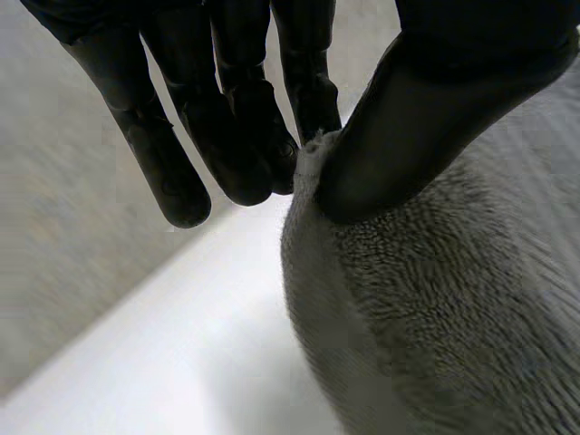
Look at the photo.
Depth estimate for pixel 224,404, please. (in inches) about 10.7 inches
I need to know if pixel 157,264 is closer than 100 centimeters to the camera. yes
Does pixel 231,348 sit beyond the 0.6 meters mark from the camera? no
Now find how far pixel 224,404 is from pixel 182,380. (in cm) about 5.9 centimeters
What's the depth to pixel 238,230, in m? about 0.513 meters
